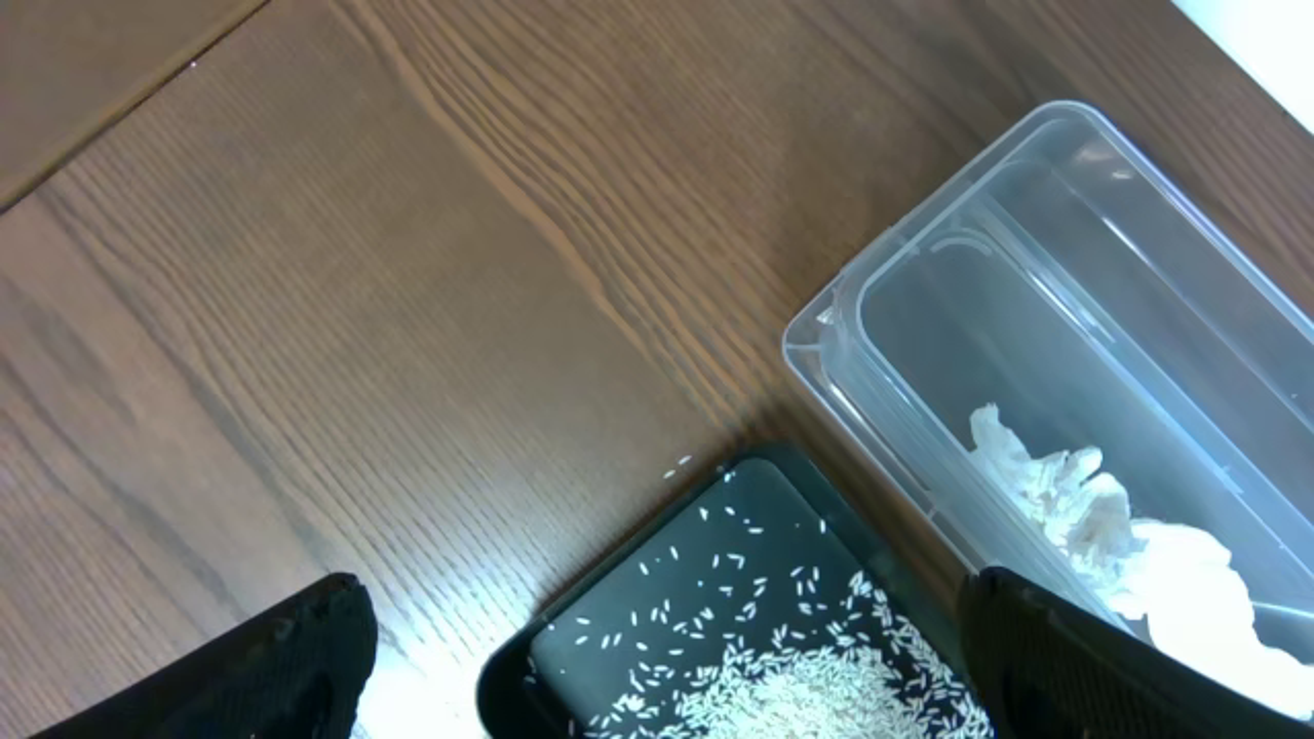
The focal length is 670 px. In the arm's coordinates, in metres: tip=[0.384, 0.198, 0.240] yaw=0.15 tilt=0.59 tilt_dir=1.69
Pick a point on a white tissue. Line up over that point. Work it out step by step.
White tissue: at (1156, 571)
Spot straight below the gripper: (649, 499)
Error right in the picture ≈ 0.229 m
Error up in the picture ≈ -0.029 m
Picture right, in the arm's axes = (cos(yaw), sin(yaw)) = (cos(0.15), sin(0.15)) = (0.989, 0.149)
Picture up, in the arm's axes = (-sin(yaw), cos(yaw)) = (-0.149, 0.989)
Move = error right · picture right + error up · picture up = 0.229 · (0.989, 0.149) + (-0.029) · (-0.149, 0.989) = (0.231, 0.005) m
New position = tip + move = (0.384, 0.198) + (0.231, 0.005) = (0.615, 0.203) m
Length of the move = √(0.231² + 0.005²) = 0.231 m
Lined up already (within 0.02 m)? 0.231 ≥ 0.02, so no
